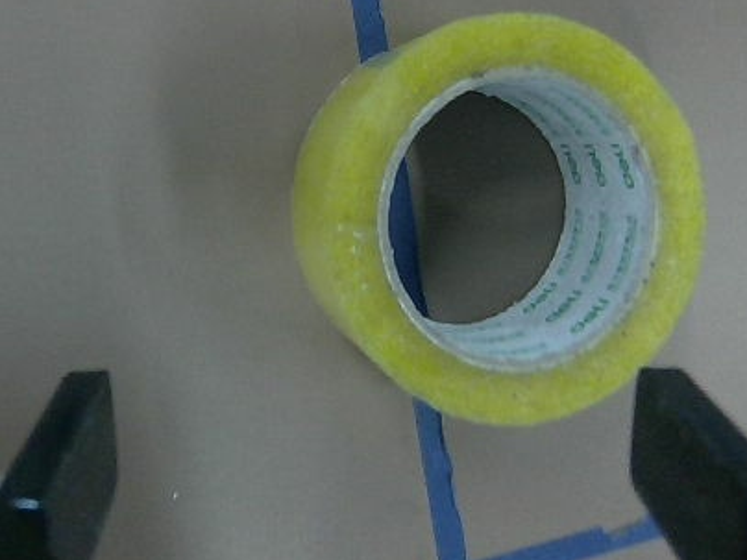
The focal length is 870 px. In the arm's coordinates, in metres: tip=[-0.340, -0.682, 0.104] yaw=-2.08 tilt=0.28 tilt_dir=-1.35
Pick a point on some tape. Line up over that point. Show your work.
Tape: pixel (341, 244)
Spot straight below the gripper: (279, 302)
Error right in the image ≈ 0.007 m
Error up in the image ≈ 0.022 m
Image right, in the arm's axes = (cos(yaw), sin(yaw)) = (cos(-2.08), sin(-2.08)) = (-0.487, -0.873)
Image up, in the arm's axes = (-sin(yaw), cos(yaw)) = (0.873, -0.487)
Move = error right · image right + error up · image up = 0.007 · (-0.487, -0.873) + 0.022 · (0.873, -0.487) = (0.016, -0.017) m
New position = tip + move = (-0.340, -0.682) + (0.016, -0.017) = (-0.324, -0.699) m
Length of the move = √(0.016² + (-0.017)²) = 0.023 m
Lined up to begin with (within 0.02 m)? 0.023 ≥ 0.02, so no
